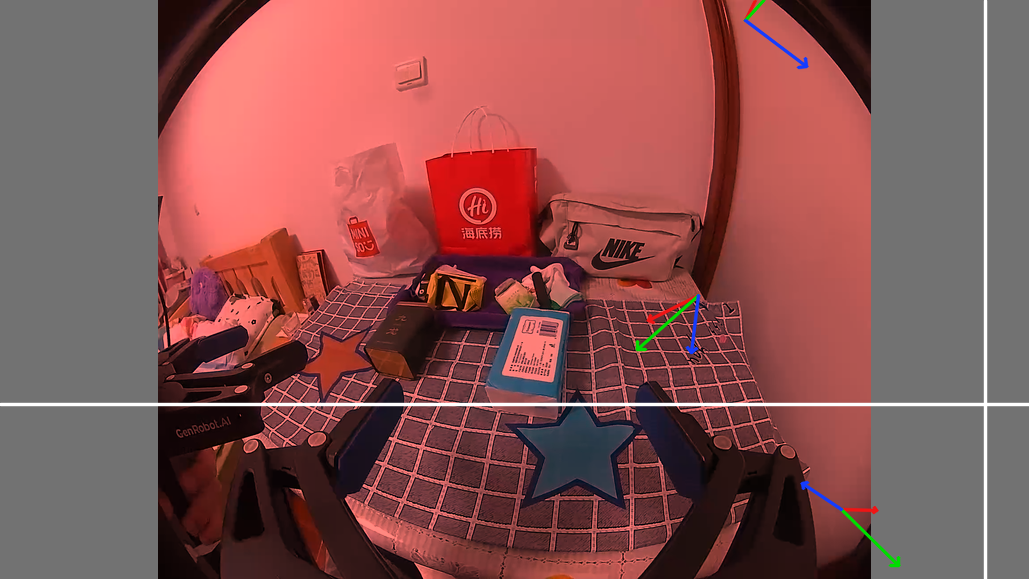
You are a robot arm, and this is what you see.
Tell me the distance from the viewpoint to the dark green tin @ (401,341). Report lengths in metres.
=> About 0.373 m from the camera.
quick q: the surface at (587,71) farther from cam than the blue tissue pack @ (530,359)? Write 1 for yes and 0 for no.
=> 1
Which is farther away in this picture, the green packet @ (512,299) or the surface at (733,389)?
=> The green packet @ (512,299) is the more distant one.
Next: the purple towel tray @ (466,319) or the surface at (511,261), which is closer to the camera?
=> The purple towel tray @ (466,319), it seems.
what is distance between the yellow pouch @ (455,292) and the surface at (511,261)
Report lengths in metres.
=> Around 0.167 m.
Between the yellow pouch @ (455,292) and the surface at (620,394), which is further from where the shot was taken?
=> The yellow pouch @ (455,292) lies farther out.
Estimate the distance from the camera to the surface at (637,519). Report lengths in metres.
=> Estimated at 0.209 m.
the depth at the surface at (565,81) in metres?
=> Close to 0.482 m.
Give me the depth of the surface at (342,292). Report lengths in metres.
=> Around 0.593 m.
